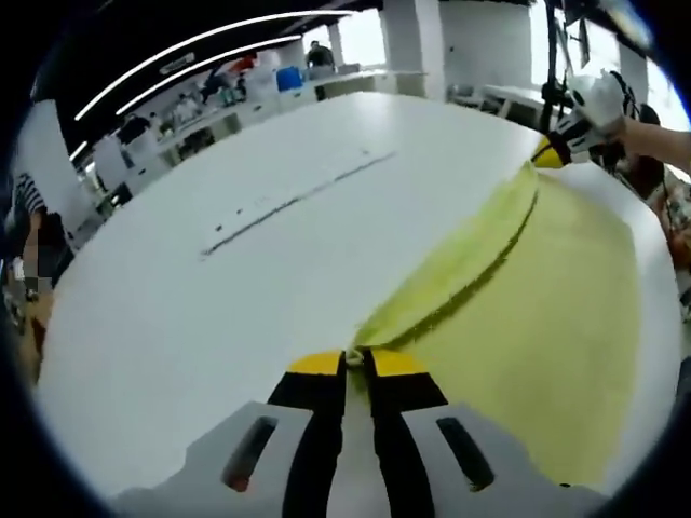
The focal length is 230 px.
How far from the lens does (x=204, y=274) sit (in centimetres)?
19.3

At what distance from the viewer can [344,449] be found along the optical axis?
91mm

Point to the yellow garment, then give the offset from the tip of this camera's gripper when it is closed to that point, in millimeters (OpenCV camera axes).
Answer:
[540,291], offset (144, -23, 8)

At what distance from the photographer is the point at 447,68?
262.5 cm

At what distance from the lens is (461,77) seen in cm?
262.1

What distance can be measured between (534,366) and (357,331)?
0.12m

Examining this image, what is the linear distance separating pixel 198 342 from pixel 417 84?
389.6 cm

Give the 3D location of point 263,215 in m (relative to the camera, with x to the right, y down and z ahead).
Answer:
(-0.102, -0.045, 0.241)

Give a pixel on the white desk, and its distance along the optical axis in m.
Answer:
(217, 291), 0.176 m

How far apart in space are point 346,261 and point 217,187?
29.1 cm

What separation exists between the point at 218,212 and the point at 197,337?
0.18 metres

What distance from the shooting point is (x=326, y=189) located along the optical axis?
26.1 cm

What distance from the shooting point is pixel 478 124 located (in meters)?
0.40

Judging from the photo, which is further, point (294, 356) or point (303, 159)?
point (303, 159)

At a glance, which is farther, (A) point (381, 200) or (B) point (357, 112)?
(B) point (357, 112)

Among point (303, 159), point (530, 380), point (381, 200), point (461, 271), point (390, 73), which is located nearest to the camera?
point (530, 380)

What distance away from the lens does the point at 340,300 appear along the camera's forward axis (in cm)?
15.8

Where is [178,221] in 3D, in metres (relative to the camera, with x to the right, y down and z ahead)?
(-0.273, -0.053, 0.275)

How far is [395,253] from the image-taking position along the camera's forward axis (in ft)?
0.59
